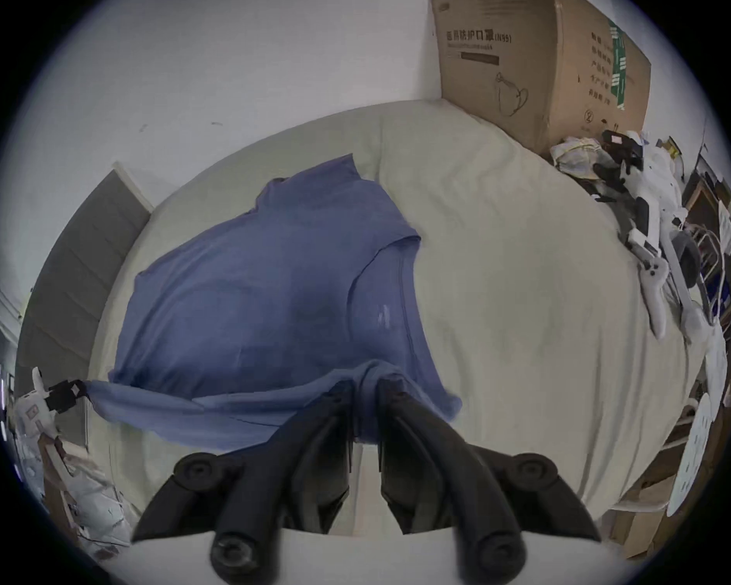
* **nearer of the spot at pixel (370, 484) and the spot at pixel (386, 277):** The spot at pixel (370, 484)
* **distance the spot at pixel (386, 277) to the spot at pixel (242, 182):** 50.0 centimetres
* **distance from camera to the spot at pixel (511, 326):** 18.6 centimetres
